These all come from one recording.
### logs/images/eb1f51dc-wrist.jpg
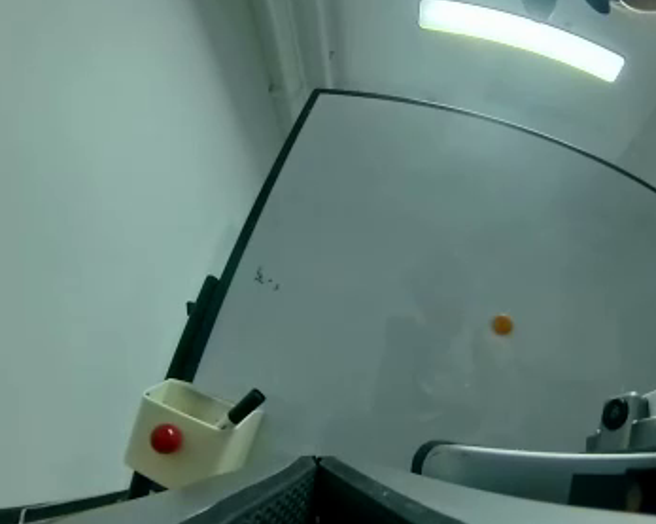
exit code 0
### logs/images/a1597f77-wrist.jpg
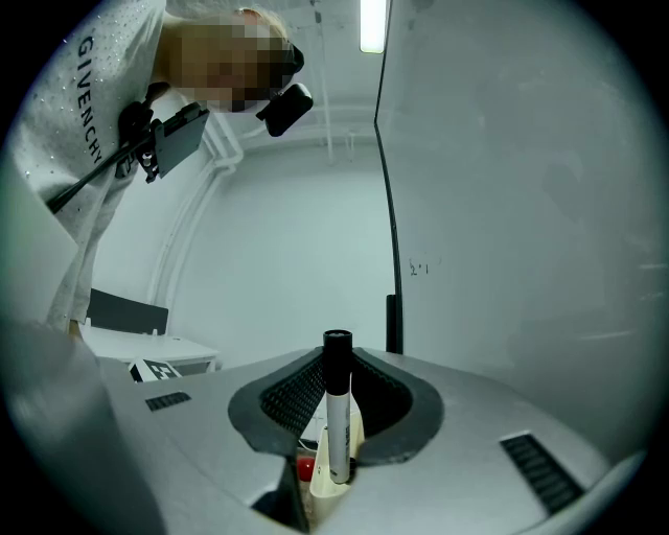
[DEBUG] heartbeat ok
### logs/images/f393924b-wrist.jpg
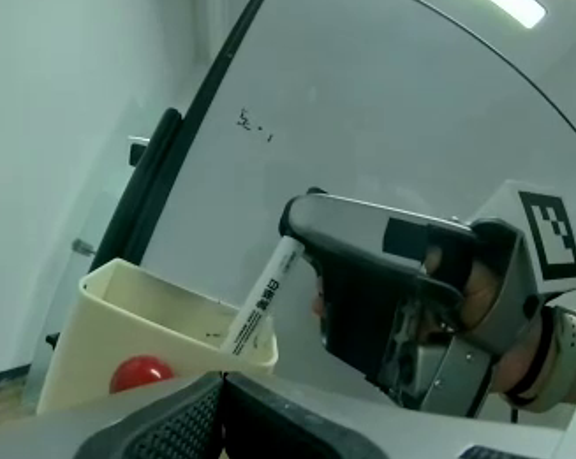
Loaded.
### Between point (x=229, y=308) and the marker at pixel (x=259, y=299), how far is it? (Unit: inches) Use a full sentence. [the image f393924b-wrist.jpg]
The estimated distance from point (x=229, y=308) to the marker at pixel (x=259, y=299) is 1.9 inches.

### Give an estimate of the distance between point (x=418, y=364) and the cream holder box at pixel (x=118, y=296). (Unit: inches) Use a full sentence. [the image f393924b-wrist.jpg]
The vector from point (x=418, y=364) to the cream holder box at pixel (x=118, y=296) has a length of 7.7 inches.

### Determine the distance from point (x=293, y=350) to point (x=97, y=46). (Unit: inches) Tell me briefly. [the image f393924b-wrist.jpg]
The estimated distance from point (x=97, y=46) to point (x=293, y=350) is 78.1 inches.

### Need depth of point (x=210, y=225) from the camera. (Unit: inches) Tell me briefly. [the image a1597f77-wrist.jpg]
Point (x=210, y=225) lies at roughly 69.4 inches from the camera.

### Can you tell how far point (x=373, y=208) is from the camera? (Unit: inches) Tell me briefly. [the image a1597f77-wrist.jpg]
The depth at point (x=373, y=208) is 67.5 inches.

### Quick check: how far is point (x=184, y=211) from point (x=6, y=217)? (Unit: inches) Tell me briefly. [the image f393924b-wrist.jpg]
The distance separating point (x=184, y=211) and point (x=6, y=217) is roughly 60.0 inches.

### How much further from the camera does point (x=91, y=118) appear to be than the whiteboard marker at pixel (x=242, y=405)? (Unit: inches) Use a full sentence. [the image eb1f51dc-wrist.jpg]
The depth gap between the whiteboard marker at pixel (x=242, y=405) and the farther point (x=91, y=118) is 32.9 inches.

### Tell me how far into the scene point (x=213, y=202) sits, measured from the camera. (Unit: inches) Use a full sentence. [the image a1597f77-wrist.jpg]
The estimated depth of point (x=213, y=202) from the camera is 74.2 inches.

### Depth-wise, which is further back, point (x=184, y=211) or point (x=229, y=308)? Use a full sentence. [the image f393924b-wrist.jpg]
Out of point (x=184, y=211) and point (x=229, y=308), the one further from the camera is point (x=184, y=211).

